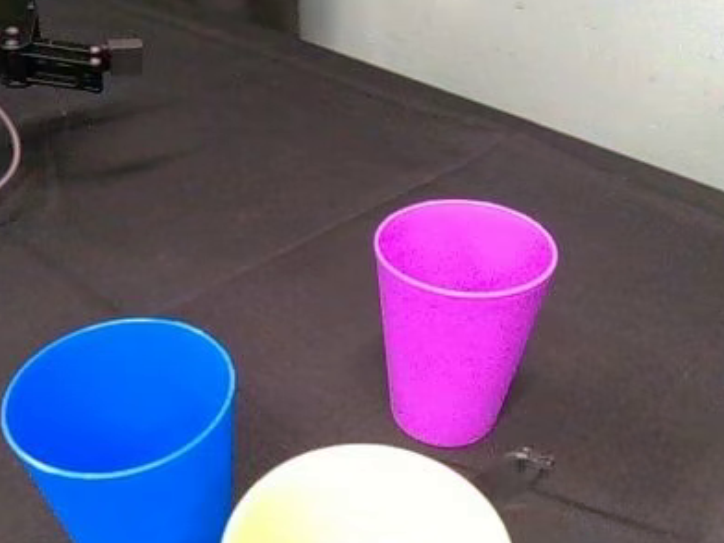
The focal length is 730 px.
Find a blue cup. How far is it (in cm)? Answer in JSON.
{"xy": [117, 418], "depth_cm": 24.1}
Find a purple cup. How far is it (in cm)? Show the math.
Position in the image: (464, 266)
Edges: (466, 200), (466, 444)
Span in the image = 444 - 200 = 244 px
Physical span ~ 9.6 cm
Depth = focal length * physical span / span in the image = 730 * 9.6 / 244 = 28.7 cm
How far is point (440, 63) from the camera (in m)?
0.929
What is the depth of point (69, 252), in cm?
40.8
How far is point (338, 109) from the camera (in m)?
0.559
